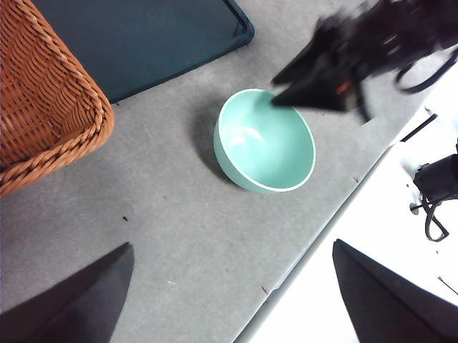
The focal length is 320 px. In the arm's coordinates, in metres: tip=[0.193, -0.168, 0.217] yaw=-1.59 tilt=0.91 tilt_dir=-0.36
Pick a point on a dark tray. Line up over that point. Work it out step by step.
Dark tray: pixel (144, 36)
Where the gripper would land: (148, 303)
Offset right in the picture ≈ -0.043 m
Offset up in the picture ≈ 0.289 m
Picture right, in the arm's axes = (cos(yaw), sin(yaw)) = (cos(-1.59), sin(-1.59)) = (-0.019, -1.000)
Picture up, in the arm's axes = (-sin(yaw), cos(yaw)) = (1.000, -0.019)
Move = offset right × picture right + offset up × picture up = -0.043 × (-0.019, -1.000) + 0.289 × (1.000, -0.019) = (0.290, 0.038) m
New position = tip + move = (0.193, -0.168) + (0.290, 0.038) = (0.483, -0.130) m
Distance to move = √(0.290² + 0.038²) = 0.292 m
Lined up to begin with (within 0.02 m)? 0.292 ≥ 0.02, so no
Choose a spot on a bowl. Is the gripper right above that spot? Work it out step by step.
Bowl: pixel (261, 161)
Where the gripper would land: (148, 303)
Offset right in the picture ≈ 0.114 m
Offset up in the picture ≈ 0.164 m
Picture right, in the arm's axes = (cos(yaw), sin(yaw)) = (cos(-1.59), sin(-1.59)) = (-0.019, -1.000)
Picture up, in the arm's axes = (-sin(yaw), cos(yaw)) = (1.000, -0.019)
Move = offset right × picture right + offset up × picture up = 0.114 × (-0.019, -1.000) + 0.164 × (1.000, -0.019) = (0.162, -0.117) m
New position = tip + move = (0.193, -0.168) + (0.162, -0.117) = (0.355, -0.285) m
Distance to move = √(0.162² + (-0.117)²) = 0.200 m
Lined up (within 0.02 m)? 0.200 ≥ 0.02, so no
